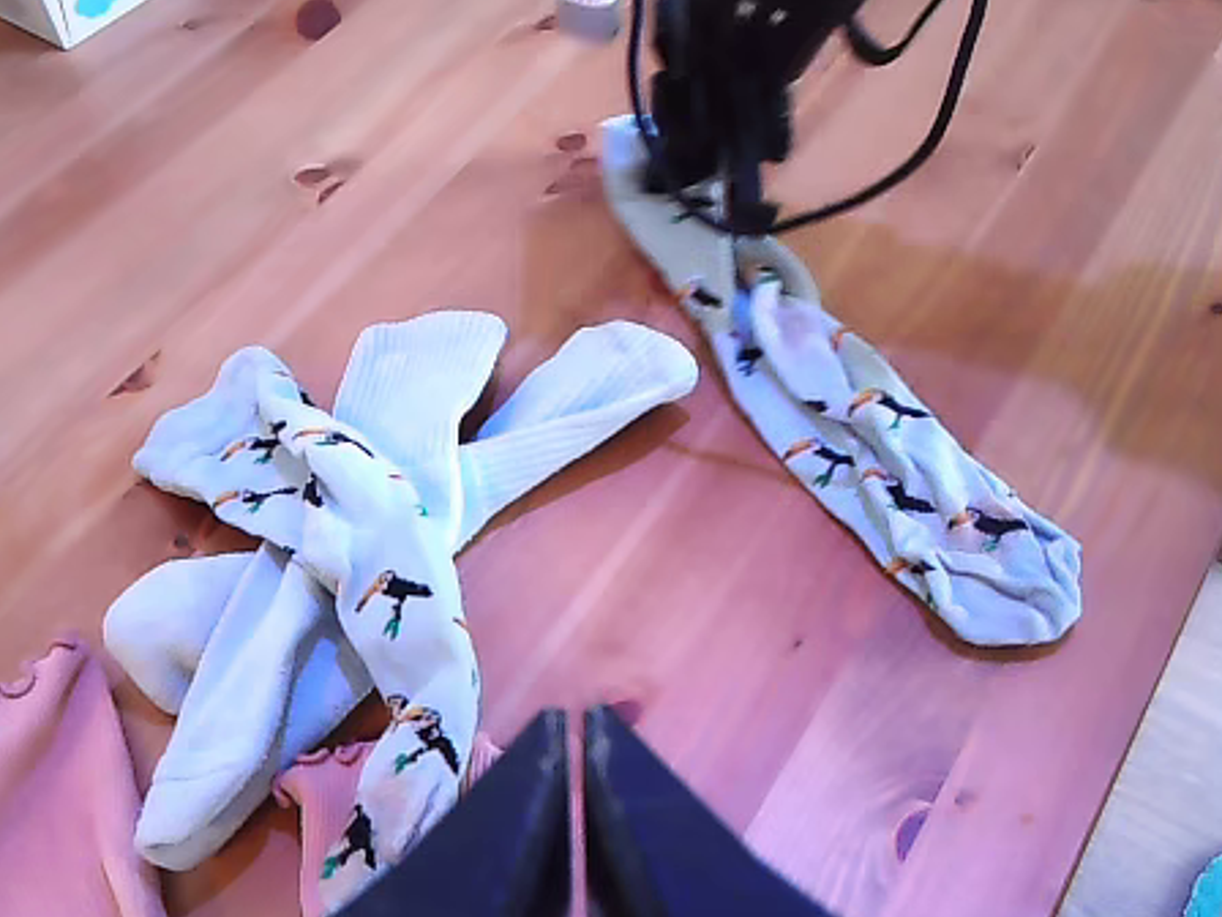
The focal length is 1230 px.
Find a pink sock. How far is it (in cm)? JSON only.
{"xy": [53, 899], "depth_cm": 39.0}
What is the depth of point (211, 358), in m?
0.538
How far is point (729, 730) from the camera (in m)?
0.405
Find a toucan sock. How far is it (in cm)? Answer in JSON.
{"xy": [942, 525], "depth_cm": 41.6}
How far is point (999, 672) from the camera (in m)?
0.407
